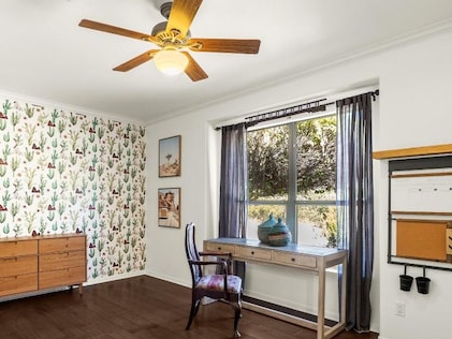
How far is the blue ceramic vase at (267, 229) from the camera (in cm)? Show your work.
Edge pixels: (272, 214), (260, 242)
True size ≈ 32.6 cm
Apparent size = √((272 − 260)² + (242 − 214)²) = 30 px
Focal length ≈ 330 px
Distance = focal length × true size ÷ apparent size = 330 × 32.6 ÷ 30 = 358.6 cm
